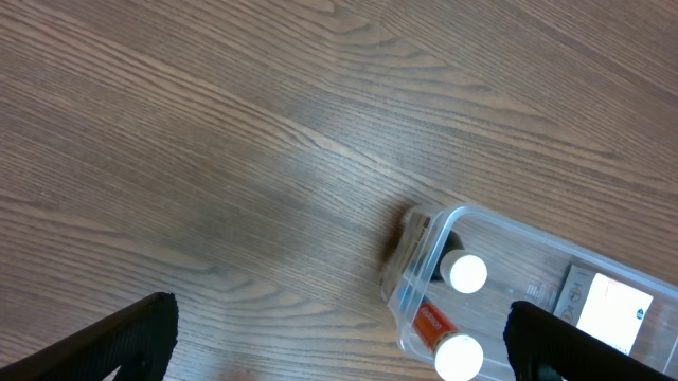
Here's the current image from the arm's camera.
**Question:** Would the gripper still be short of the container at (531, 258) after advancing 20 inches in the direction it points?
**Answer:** No.

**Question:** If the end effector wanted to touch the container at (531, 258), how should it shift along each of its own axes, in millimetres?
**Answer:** Move 220 millimetres to the right, 171 millimetres down and 250 millimetres forward.

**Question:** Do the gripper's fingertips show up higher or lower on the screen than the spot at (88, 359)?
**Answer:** The gripper's fingertips are higher in the picture.

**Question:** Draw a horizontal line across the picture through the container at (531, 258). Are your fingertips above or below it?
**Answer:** The fingertips appear below the container at (531, 258) in the picture.

